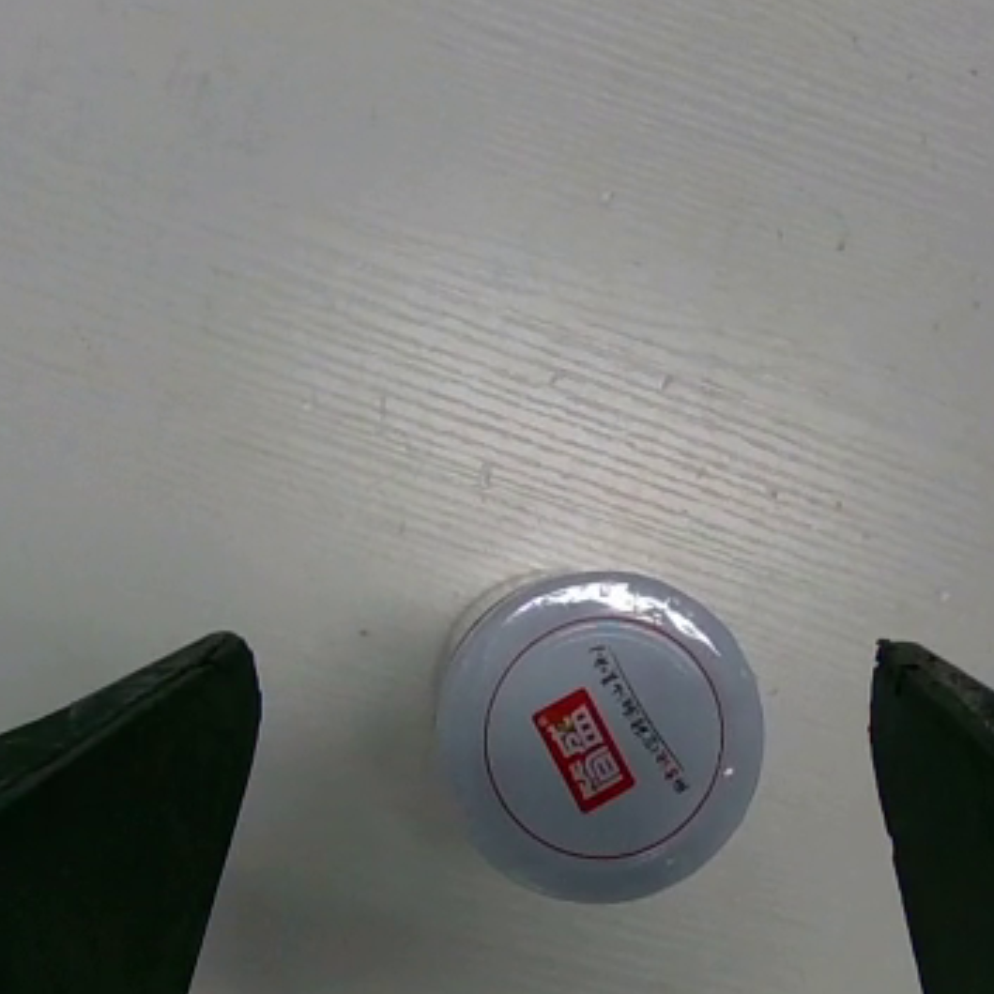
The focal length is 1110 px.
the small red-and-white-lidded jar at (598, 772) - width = 60 millimetres.
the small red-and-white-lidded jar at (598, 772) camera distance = 202 millimetres.
